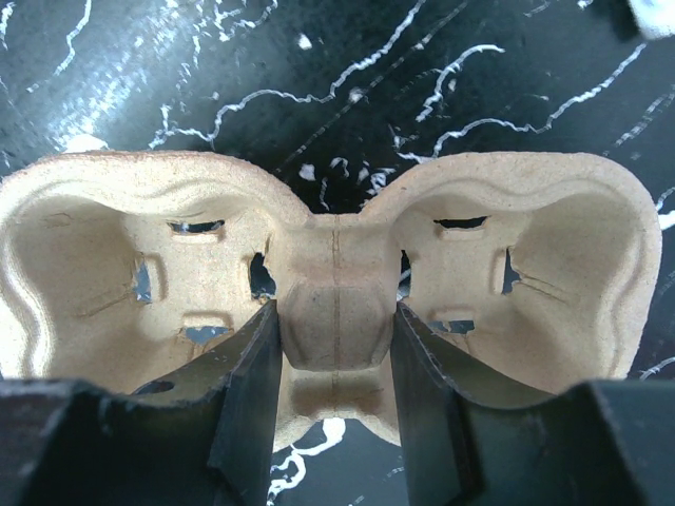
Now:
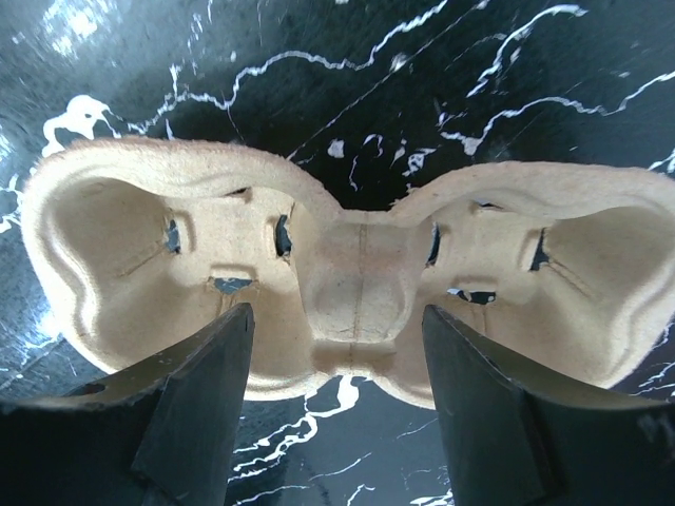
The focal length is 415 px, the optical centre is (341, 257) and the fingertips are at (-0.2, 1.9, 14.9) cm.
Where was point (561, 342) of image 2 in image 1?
[549, 360]
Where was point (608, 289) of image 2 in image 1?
[582, 288]
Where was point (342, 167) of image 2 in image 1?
[313, 188]
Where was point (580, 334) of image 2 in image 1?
[566, 348]
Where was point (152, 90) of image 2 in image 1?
[144, 126]
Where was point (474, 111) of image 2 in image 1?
[424, 133]
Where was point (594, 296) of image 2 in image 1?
[571, 300]
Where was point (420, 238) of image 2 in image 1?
[392, 250]
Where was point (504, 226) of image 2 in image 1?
[470, 247]
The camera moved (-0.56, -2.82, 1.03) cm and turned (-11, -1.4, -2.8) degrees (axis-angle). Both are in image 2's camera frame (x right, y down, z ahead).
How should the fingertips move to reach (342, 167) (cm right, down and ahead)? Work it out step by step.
In image 1: (313, 188)
Lens distortion: small
With the camera's turn undone = (313, 188) rotated by (11, 1.4, 2.8) degrees = (328, 101)
Parallax in y = 101 − 167 = -66 px
Pixels from centre = 101 − 257 = -156 px
Depth = (focal length × move down − pixels from centre × move ahead) / parallax = (415 × (-2.82) − (-156) × 1.03) / (-66) = (-1170.3 − (-160.68)) / (-66) = -1009.62 / (-66) = 15.3 cm
Right of the camera = (x − centre x) × depth / focal length = (342 − 341) × 15.3 / 415 = 0.0 cm
Down from the camera = (y − centre y) × depth / focal length = (167 − 257) × 15.3 / 415 = -3.3 cm
From the fingertips = (right, down, depth) − fingertips = (0.0, -3.3, 15.3) − (-0.2, 1.9, 14.9) = (0.2, -5.2, 0.4) cm
Between the fingers? no
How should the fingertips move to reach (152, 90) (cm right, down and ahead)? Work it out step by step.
In image 1: (144, 126)
Lens distortion: small
With the camera's turn undone = (144, 126) rotated by (11, 1.4, 2.8) degrees = (149, 23)
Parallax in y = 23 − 90 = -67 px
Pixels from centre = 23 − 257 = -234 px
Depth = (focal length × move down − pixels from centre × move ahead) / parallax = (415 × (-2.82) − (-234) × 1.03) / (-67) = (-1170.3 − (-241.02)) / (-67) = -929.28 / (-67) = 13.9 cm
Right of the camera = (x − centre x) × depth / focal length = (152 − 341) × 13.9 / 415 = -6.3 cm
Down from the camera = (y − centre y) × depth / focal length = (90 − 257) × 13.9 / 415 = -5.6 cm
From the fingertips = (right, down, depth) − fingertips = (-6.3, -5.6, 13.9) − (-0.2, 1.9, 14.9) = (-6.1, -7.5, -1.0) cm
Between the fingers? no
